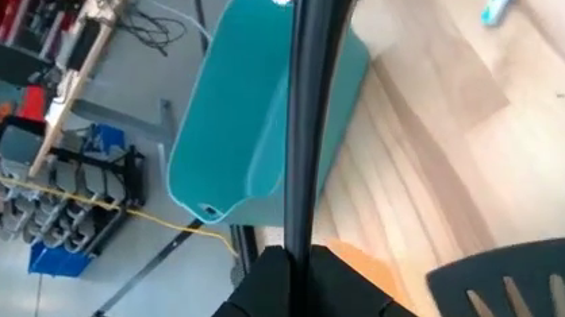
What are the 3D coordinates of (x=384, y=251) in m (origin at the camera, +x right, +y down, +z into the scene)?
(0.100, 0.092, 0.431)

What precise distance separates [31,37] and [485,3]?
575.7 centimetres

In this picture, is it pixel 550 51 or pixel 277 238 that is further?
pixel 277 238

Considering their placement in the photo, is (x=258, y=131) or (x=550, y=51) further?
(x=258, y=131)

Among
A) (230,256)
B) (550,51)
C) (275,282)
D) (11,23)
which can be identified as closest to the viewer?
(275,282)

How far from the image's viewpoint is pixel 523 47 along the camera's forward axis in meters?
0.387

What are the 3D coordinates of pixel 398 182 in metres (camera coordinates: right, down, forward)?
(0.115, 0.025, 0.443)

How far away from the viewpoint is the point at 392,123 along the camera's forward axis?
47.0cm

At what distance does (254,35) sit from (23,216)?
300.0 cm

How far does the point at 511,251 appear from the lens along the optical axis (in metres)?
0.306

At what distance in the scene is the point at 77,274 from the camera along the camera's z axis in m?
3.748

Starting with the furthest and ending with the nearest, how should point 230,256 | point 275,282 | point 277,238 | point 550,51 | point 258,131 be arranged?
point 230,256
point 258,131
point 277,238
point 550,51
point 275,282

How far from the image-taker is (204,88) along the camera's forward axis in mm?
578

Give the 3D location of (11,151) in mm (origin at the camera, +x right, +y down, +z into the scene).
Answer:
(-1544, -40, 2404)

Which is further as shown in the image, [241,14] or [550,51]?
[241,14]

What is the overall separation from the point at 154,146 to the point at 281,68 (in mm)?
2747

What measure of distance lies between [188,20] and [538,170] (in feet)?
10.619

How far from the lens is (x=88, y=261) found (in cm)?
361.4

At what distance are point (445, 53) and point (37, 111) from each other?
2523mm

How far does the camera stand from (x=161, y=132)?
3.046m

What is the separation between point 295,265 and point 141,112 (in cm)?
376.3

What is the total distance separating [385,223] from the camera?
0.440 m

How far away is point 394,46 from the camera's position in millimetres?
501
